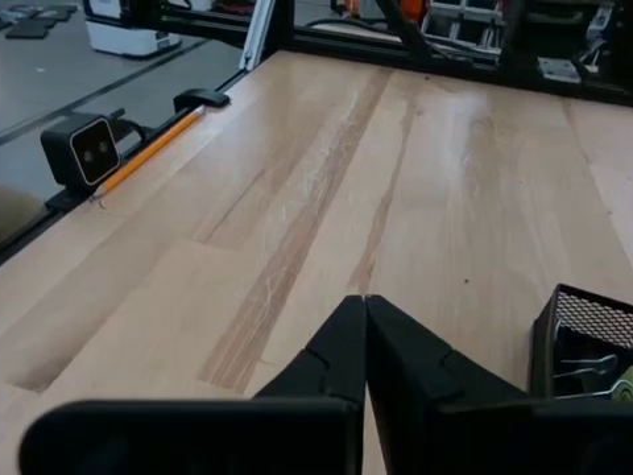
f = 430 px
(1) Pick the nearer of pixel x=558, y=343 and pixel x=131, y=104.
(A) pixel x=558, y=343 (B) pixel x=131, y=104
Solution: A
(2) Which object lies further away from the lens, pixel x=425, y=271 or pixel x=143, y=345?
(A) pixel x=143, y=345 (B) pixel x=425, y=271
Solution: B
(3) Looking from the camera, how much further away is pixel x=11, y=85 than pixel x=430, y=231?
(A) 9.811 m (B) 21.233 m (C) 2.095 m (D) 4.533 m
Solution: C
